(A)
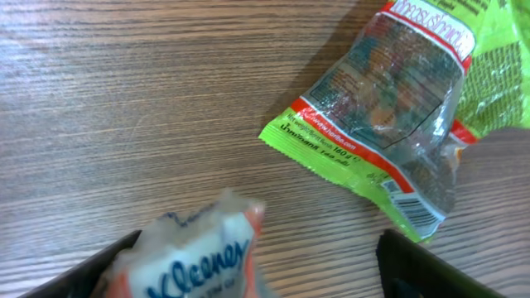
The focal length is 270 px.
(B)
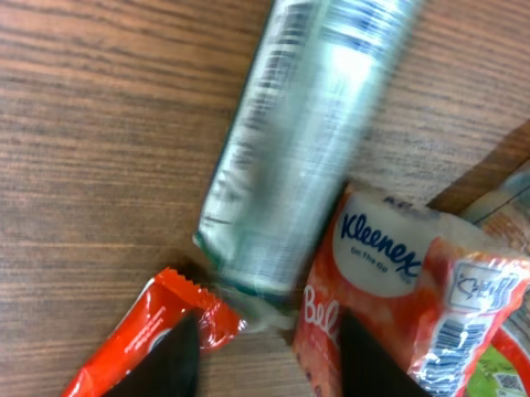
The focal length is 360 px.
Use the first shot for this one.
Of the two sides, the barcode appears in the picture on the right.
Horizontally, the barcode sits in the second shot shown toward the right.
